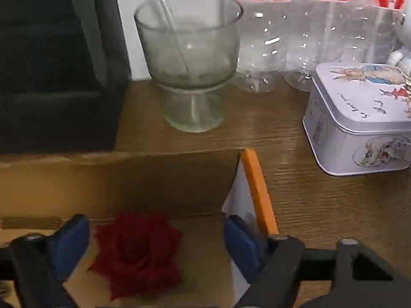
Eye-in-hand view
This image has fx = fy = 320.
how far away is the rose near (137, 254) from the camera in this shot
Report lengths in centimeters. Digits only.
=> 18.1
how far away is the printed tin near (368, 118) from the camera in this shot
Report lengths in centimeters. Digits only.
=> 19.5
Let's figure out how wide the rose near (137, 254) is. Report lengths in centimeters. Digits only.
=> 4.9
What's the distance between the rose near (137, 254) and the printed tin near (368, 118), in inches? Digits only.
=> 7.2
